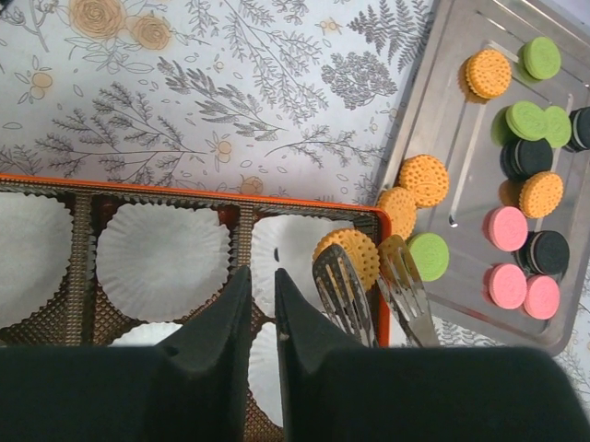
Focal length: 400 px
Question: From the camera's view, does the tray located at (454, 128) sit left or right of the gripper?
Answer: Right.

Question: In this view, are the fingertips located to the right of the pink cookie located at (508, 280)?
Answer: Nope.

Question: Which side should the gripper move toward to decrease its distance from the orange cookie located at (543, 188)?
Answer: Right.

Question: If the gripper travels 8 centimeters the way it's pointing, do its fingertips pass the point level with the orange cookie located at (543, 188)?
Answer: Nope.

